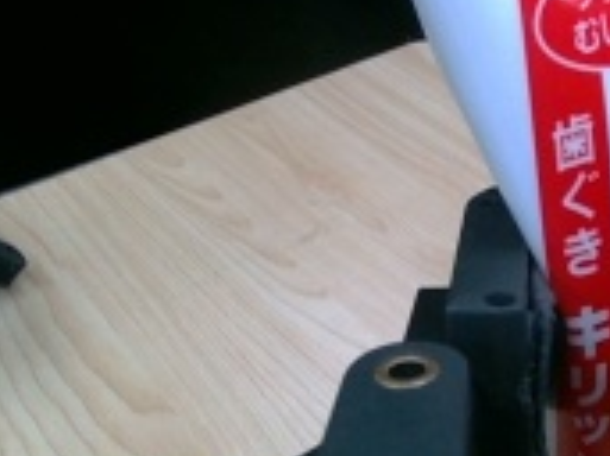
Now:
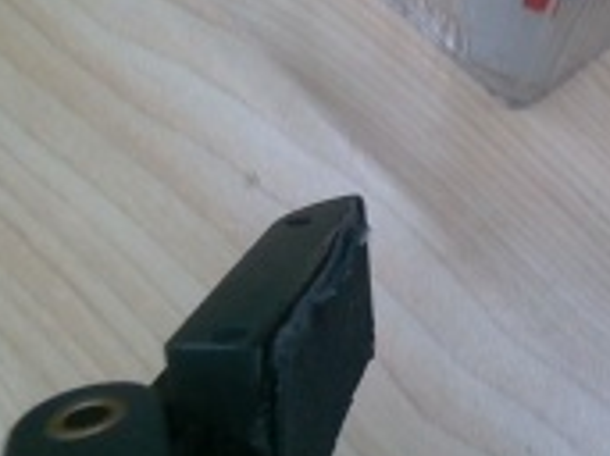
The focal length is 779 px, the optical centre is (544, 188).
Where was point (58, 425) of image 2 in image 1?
on the gripper
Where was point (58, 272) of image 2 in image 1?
out of view
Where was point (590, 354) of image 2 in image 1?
out of view
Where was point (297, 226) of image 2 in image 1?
on the gripper
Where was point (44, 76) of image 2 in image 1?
out of view
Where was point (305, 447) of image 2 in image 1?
on the gripper
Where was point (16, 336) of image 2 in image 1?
out of view
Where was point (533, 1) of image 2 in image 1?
out of view
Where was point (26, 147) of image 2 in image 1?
out of view
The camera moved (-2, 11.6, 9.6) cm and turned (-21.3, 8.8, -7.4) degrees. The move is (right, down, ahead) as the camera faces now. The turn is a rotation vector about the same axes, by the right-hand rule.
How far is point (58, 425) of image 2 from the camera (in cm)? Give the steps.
In image 1: it moves with the camera, so can't triangulate
Depth by eye ≈ 6.2 cm
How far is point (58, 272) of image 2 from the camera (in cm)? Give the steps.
In image 1: out of view, so can't triangulate
Depth by eye ≈ 16.6 cm
